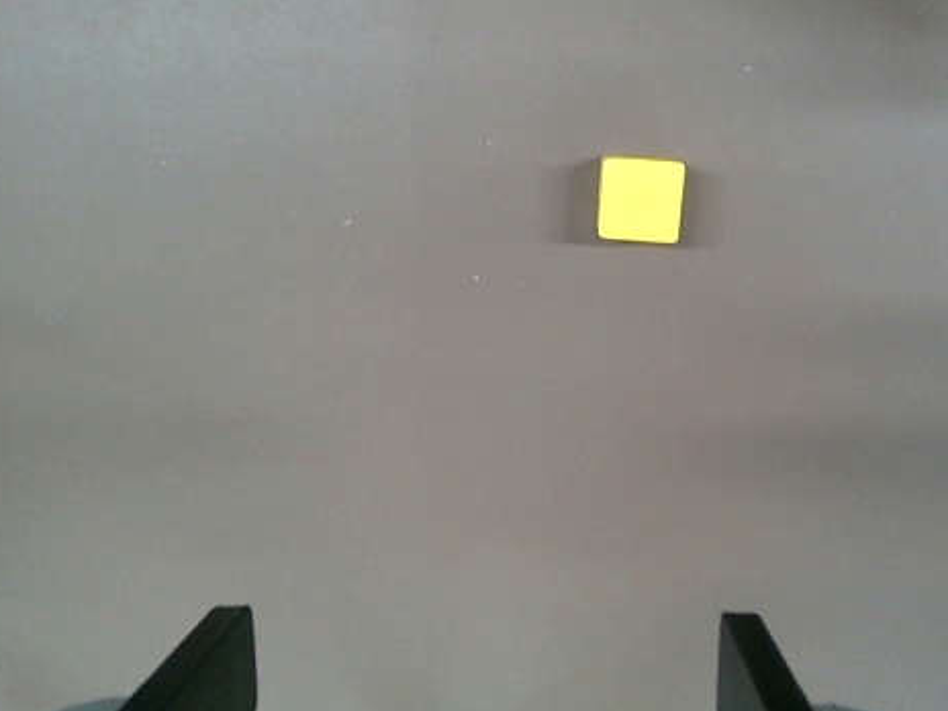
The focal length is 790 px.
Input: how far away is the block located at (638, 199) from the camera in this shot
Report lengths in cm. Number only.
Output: 48.8
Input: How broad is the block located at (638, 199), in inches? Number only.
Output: 2.1
